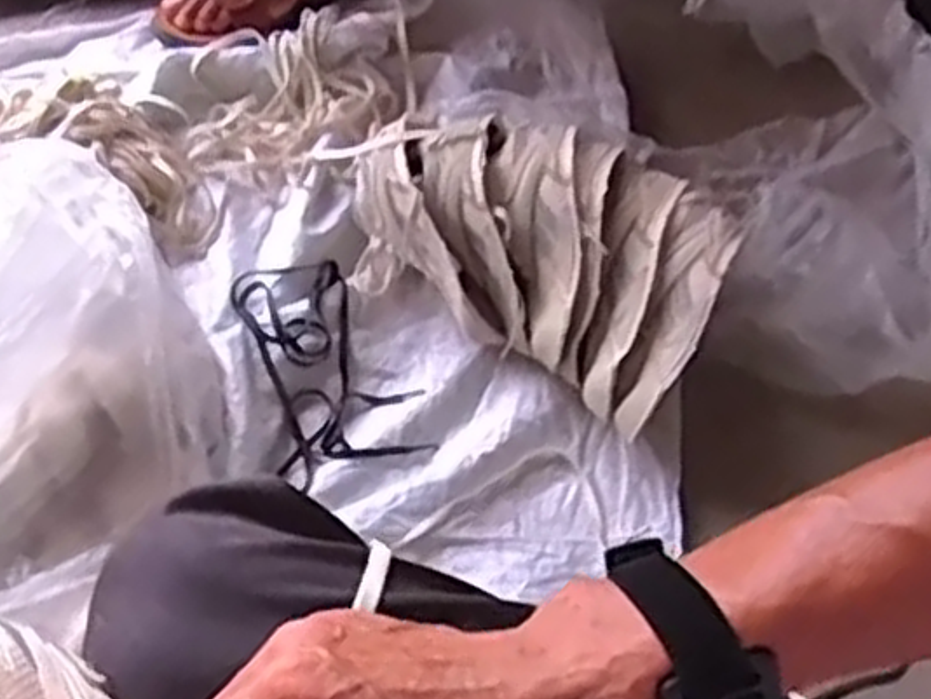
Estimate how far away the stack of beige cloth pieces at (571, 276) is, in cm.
102.6
